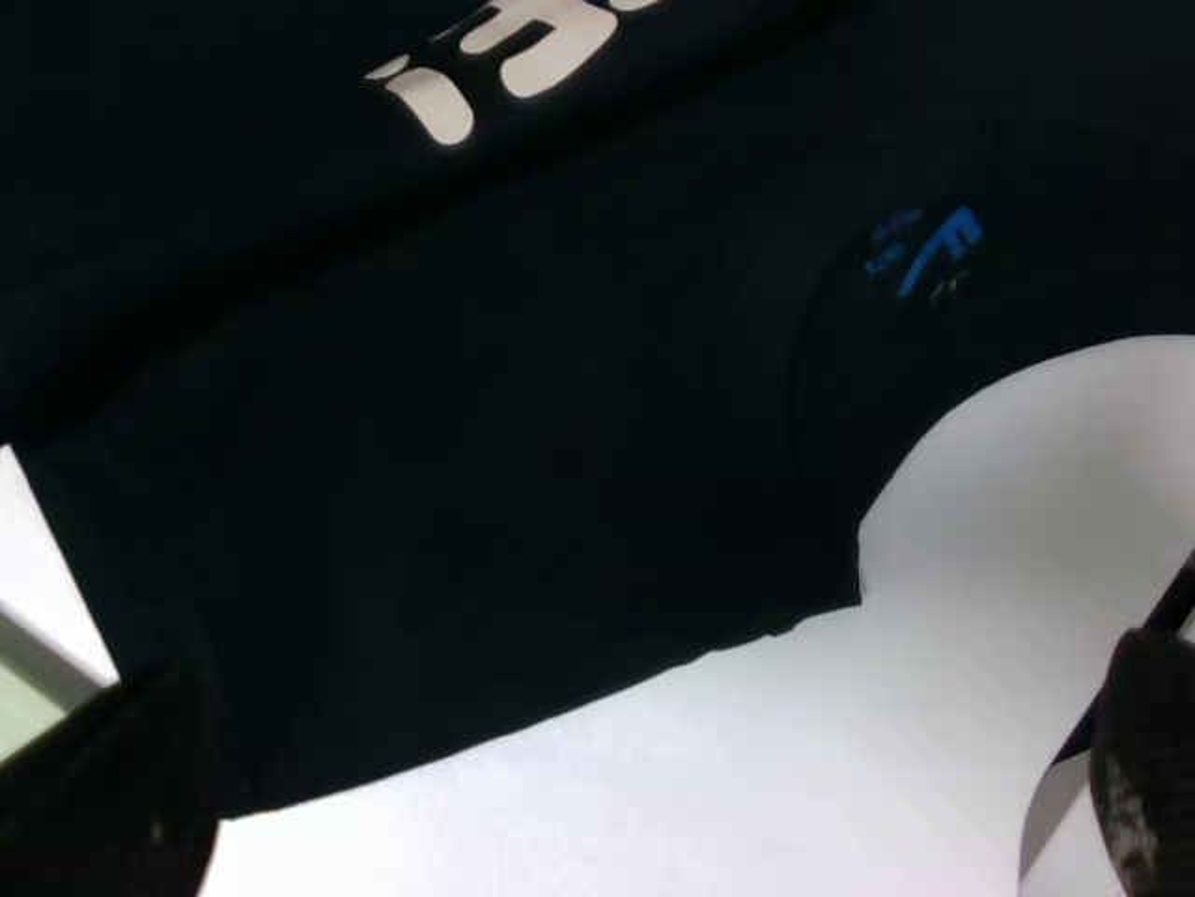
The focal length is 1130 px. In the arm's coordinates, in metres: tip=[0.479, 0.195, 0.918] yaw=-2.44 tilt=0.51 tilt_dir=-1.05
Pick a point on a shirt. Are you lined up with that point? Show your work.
Shirt: pixel (469, 374)
Going straight down, the gripper lands at: (551, 633)
Error right in the picture ≈ -0.022 m
Error up in the picture ≈ 0.070 m
Picture right, in the arm's axes = (cos(yaw), sin(yaw)) = (cos(-2.44), sin(-2.44)) = (-0.764, -0.645)
Picture up, in the arm's axes = (-sin(yaw), cos(yaw)) = (0.645, -0.764)
Move = error right × picture right + error up × picture up = -0.022 × (-0.764, -0.645) + 0.070 × (0.645, -0.764) = (0.062, -0.039) m
Target = tip + move = (0.479, 0.195) + (0.062, -0.039) = (0.541, 0.156) m
Distance to move = √(0.062² + (-0.039)²) = 0.073 m
Lined up (within 0.02 m)? 0.073 ≥ 0.02, so no
